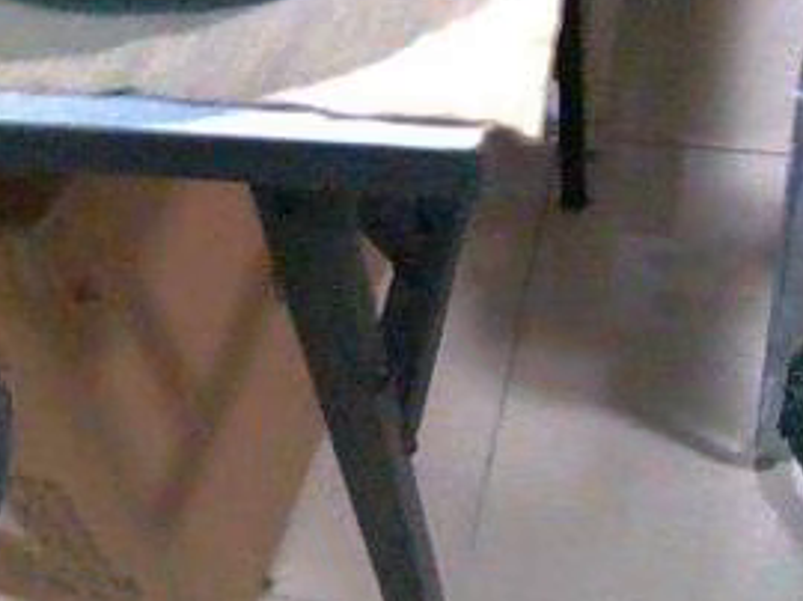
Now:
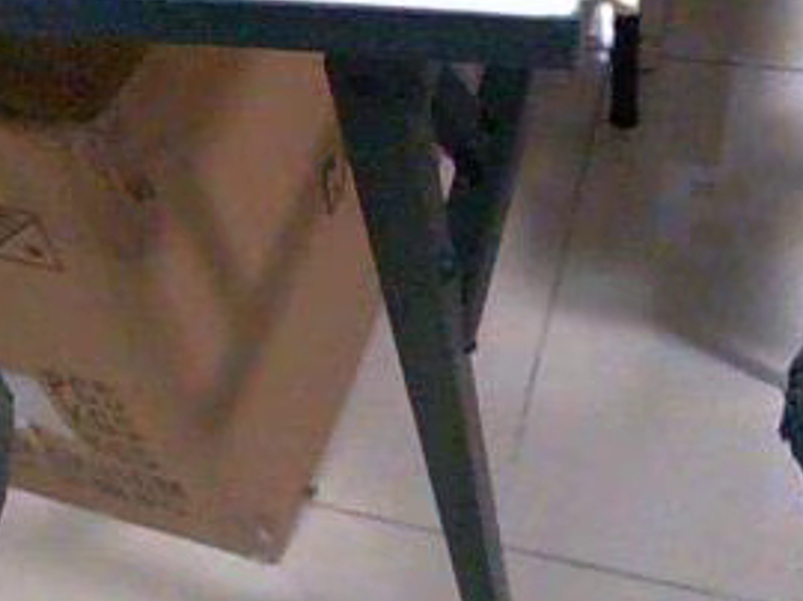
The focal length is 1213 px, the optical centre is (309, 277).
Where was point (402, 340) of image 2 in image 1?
[342, 445]
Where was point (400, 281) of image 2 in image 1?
[335, 388]
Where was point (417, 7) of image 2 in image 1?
[327, 140]
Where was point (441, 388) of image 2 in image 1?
[383, 490]
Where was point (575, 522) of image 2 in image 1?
out of view
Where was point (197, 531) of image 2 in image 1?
out of view
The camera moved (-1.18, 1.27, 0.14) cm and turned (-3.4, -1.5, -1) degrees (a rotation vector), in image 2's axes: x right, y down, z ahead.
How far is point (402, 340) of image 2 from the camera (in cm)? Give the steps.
Same point in image 1: (342, 445)
Lens distortion: small
Corrected for the turn = (342, 445) rotated by (3.4, 1.5, 1) degrees = (371, 373)
Disparity in y = 373 - 340 = 33 px
Pixels from centre = 373 - 277 = 96 px
Depth = (focal length · move down - pixels from centre · move ahead) / disparity = (1213 · 1.27 - 96 · 0.14) / 33 = (1540.51 - 13.44) / 33 = 1527.07 / 33 = 46.3 cm
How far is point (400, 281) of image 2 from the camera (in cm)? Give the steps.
Same point in image 1: (335, 388)
Lens distortion: small
Corrected for the turn = (335, 388) rotated by (3.4, 1.5, 1) degrees = (365, 317)
Disparity in y = 317 - 281 = 36 px
Pixels from centre = 317 - 277 = 40 px
Depth = (focal length · move down - pixels from centre · move ahead) / disparity = (1213 · 1.27 - 40 · 0.14) / 36 = (1540.51 - 5.6) / 36 = 1534.91 / 36 = 42.6 cm
